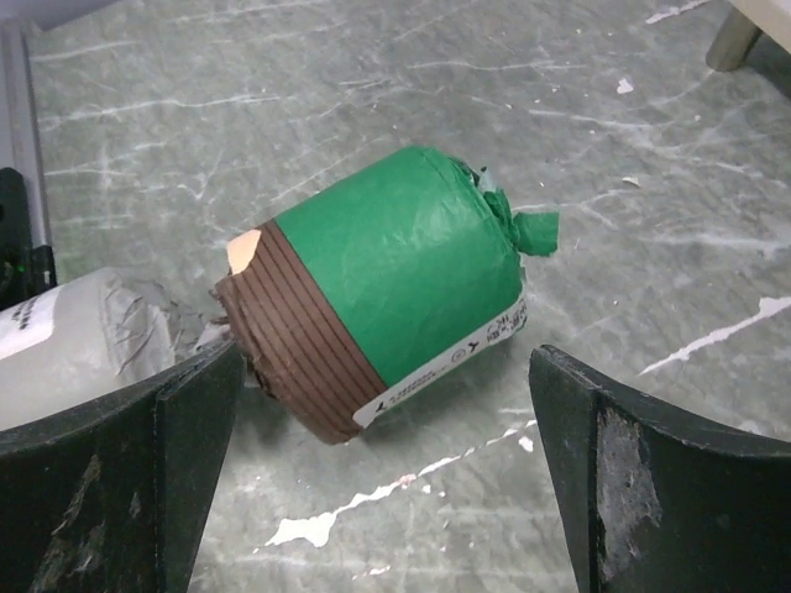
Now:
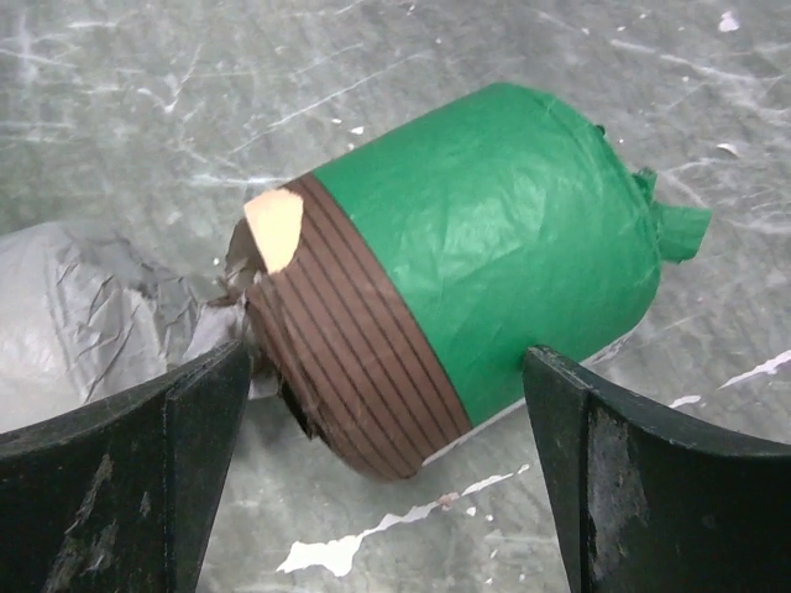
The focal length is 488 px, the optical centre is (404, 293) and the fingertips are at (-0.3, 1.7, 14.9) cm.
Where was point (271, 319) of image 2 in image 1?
[232, 305]
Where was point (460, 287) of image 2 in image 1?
[357, 274]
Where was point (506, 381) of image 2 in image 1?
[404, 346]
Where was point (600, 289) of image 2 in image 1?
[462, 271]
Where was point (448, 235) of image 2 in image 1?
[349, 242]
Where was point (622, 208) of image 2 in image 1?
[473, 214]
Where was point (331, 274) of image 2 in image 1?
[272, 273]
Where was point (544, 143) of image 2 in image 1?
[418, 178]
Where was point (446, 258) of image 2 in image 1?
[348, 256]
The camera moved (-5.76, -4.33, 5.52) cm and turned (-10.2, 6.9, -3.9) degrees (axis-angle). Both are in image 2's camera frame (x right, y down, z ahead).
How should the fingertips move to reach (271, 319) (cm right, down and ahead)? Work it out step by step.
Match in image 1: (232, 305)
Lens distortion: small
Without the rotation = (232, 305) rotated by (10.2, -6.9, 3.9) degrees = (162, 201)
Disparity in y = 201 - 319 = -118 px
Pixels from centre = 201 - 293 = -92 px
Depth = (focal length * move down - pixels from centre * move ahead) / disparity = (488 * (-4.33) - (-92) * 5.52) / (-118) = (-2113.04 - (-507.84)) / (-118) = -1605.2 / (-118) = 13.6 cm
Right of the camera = (x - centre x) * depth / focal length = (271 - 404) * 13.6 / 488 = -3.7 cm
Down from the camera = (y - centre y) * depth / focal length = (319 - 293) * 13.6 / 488 = 0.7 cm
Offset = (right, down, depth) - fingertips = (-3.7, 0.7, 13.6) - (-0.3, 1.7, 14.9) = (-3.4, -1.0, -1.3) cm
If I closed now, would that point be between the fingertips? maybe
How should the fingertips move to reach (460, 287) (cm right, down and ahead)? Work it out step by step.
Match in image 1: (357, 274)
Lens distortion: small
Without the rotation = (357, 274) rotated by (10.2, -6.9, 3.9) degrees = (299, 179)
Disparity in x = 299 - 460 = -161 px
Pixels from centre = 299 - 404 = -105 px
Depth = (focal length * move right - pixels from centre * move ahead) / disparity = (488 * (-5.76) - (-105) * 5.52) / (-161) = (-2810.88 - (-579.6)) / (-161) = -2231.28 / (-161) = 13.9 cm
Right of the camera = (x - centre x) * depth / focal length = (460 - 404) * 13.9 / 488 = 1.6 cm
Down from the camera = (y - centre y) * depth / focal length = (287 - 293) * 13.9 / 488 = -0.2 cm
Offset = (right, down, depth) - fingertips = (1.6, -0.2, 13.9) - (-0.3, 1.7, 14.9) = (1.9, -1.9, -1.0) cm
If I closed now, would that point be between the fingertips? no
